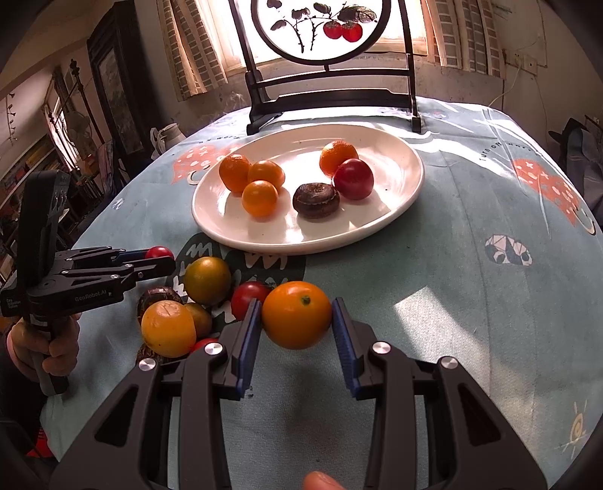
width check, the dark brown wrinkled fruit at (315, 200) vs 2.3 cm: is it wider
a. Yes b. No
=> a
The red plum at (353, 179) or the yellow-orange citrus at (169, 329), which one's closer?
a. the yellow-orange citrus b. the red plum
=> a
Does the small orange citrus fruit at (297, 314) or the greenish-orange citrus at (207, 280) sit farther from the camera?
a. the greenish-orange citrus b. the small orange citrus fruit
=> a
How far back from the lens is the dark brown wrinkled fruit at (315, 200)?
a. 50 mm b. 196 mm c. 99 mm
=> b
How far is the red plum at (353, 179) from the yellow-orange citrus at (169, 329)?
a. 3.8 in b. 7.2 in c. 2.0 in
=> b
